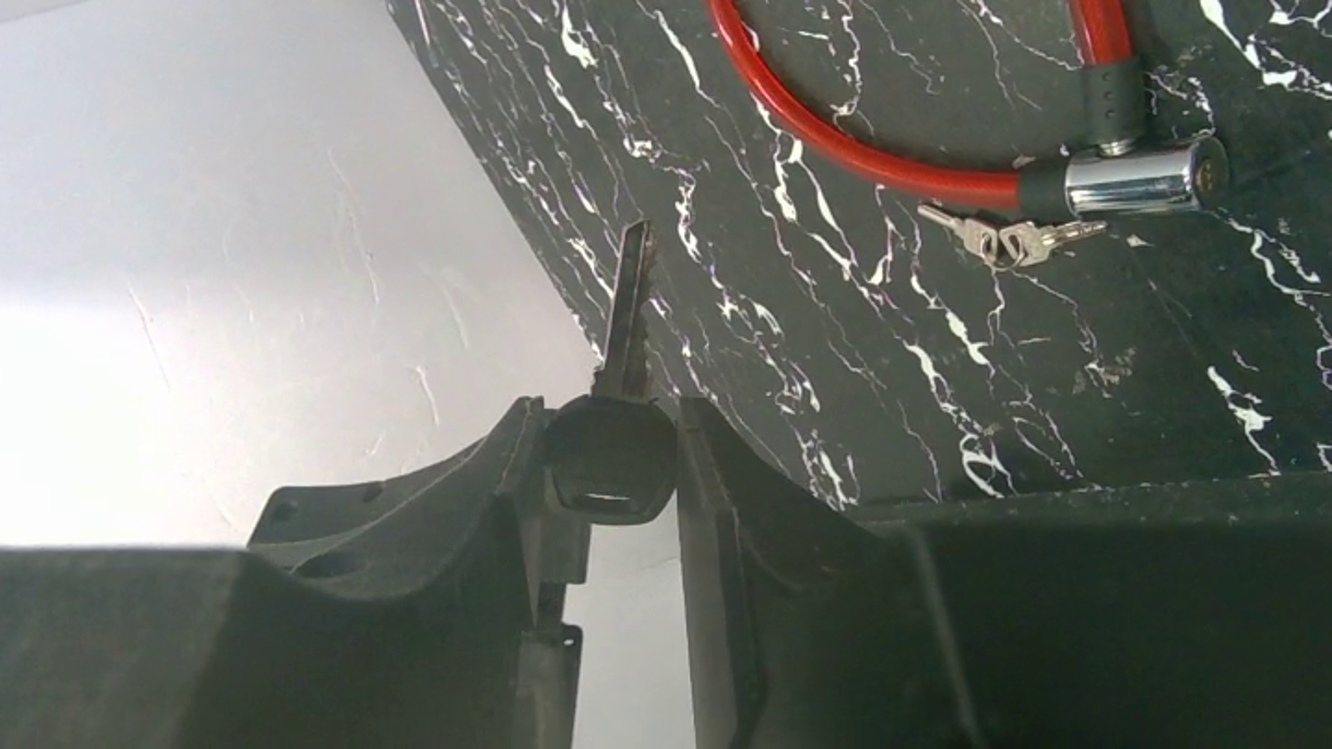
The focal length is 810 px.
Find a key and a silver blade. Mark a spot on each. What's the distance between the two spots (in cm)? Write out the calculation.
Key: pixel (1027, 239), depth ~ 31.7 cm
Silver blade: pixel (624, 370), depth ~ 16.6 cm
Difference across the image ~ 16.4 cm
Depth difference = 31.7 - 16.6 = 15.1 cm
Distance = sqrt(difference across the image**2 + depth difference**2) = sqrt(16.4**2 + 15.1**2) = 22.3 cm
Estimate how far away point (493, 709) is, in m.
0.076
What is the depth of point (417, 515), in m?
0.090
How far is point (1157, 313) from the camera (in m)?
0.291
